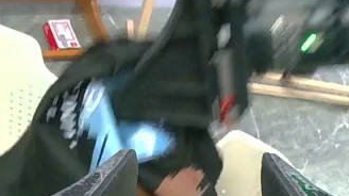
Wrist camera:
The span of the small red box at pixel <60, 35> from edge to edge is 1.8 inches.
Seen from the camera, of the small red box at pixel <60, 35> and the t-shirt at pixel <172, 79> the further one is the small red box.
